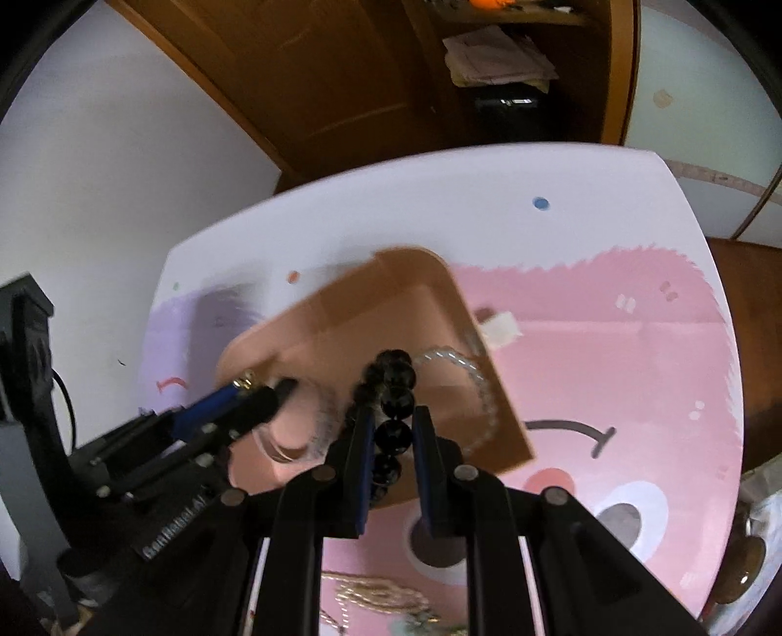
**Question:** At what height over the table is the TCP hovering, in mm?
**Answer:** The tips are 54 millimeters up.

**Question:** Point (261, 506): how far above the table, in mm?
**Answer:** Its height is 119 millimeters.

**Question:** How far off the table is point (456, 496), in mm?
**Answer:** It's 97 millimeters up.

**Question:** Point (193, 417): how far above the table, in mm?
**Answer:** It's 84 millimeters up.

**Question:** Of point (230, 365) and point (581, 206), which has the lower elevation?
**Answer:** Point (581, 206) is lower.

